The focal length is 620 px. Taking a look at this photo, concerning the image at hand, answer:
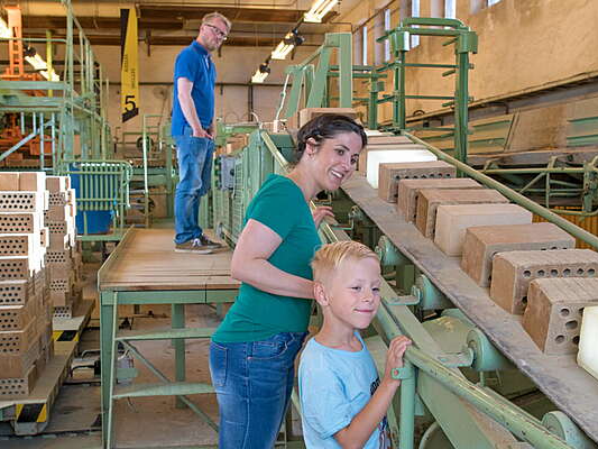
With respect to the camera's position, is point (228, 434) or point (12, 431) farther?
point (12, 431)

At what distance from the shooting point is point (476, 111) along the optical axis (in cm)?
1306

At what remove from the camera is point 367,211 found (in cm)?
309

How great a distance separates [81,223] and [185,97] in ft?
24.2

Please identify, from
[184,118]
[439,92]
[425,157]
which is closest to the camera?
[425,157]

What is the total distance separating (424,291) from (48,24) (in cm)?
1964

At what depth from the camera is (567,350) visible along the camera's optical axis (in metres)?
1.79

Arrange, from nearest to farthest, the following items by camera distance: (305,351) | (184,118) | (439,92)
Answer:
1. (305,351)
2. (184,118)
3. (439,92)

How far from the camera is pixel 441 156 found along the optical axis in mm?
3601

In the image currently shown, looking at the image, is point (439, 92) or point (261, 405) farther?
point (439, 92)

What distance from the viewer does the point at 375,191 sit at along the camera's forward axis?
3445mm

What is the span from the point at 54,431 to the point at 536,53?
33.1 ft

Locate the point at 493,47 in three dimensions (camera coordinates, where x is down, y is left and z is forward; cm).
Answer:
(-360, -395, 1268)

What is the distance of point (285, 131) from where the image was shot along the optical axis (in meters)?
4.01

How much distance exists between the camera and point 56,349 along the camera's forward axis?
620 centimetres

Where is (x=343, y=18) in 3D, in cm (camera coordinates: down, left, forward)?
(-727, -158, 2180)

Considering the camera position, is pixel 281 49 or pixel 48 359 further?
pixel 281 49

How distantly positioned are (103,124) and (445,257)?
543 inches

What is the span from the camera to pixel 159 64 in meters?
22.2

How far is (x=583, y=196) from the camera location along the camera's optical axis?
6.20 meters

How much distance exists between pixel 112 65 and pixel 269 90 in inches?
227

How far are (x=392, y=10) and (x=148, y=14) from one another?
7428mm

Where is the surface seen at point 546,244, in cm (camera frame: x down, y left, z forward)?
(7, -91, 230)
